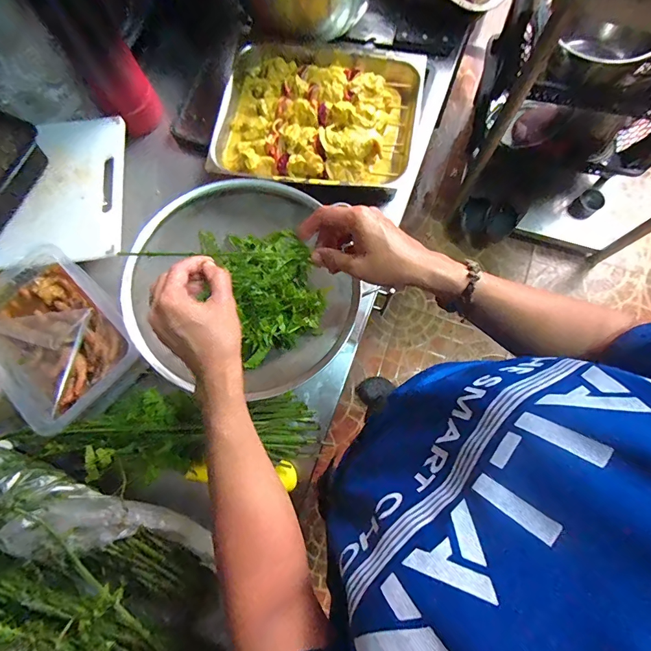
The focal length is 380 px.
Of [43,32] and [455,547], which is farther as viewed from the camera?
[43,32]

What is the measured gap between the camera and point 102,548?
0.371 m

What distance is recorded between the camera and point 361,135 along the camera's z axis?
0.512m

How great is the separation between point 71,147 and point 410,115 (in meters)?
0.468

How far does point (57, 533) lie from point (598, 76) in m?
1.457

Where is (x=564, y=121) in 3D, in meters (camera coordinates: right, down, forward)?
(0.732, -0.625, 1.162)

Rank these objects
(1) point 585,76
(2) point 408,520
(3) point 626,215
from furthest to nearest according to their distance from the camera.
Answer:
(3) point 626,215
(1) point 585,76
(2) point 408,520

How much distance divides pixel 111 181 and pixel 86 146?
0.059 meters

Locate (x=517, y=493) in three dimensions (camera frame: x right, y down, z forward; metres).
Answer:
(0.100, 0.087, 0.196)

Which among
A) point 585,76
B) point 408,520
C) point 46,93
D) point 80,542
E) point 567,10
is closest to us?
point 408,520

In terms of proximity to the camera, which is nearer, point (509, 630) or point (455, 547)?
point (509, 630)

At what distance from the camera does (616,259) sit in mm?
1354

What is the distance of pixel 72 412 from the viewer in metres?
0.410

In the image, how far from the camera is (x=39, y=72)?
19.51 inches

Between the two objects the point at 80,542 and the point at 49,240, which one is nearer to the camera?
the point at 80,542

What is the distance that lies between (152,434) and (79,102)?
0.470 meters

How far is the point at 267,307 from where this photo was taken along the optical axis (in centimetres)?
45.6

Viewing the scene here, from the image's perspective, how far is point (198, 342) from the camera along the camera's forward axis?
12.49 inches

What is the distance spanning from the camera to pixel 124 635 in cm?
36.4

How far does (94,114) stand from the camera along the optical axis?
1.783ft

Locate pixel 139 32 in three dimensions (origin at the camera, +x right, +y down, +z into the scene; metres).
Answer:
(-0.295, -0.463, 0.599)

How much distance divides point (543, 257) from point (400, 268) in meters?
1.282

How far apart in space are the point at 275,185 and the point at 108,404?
338 millimetres
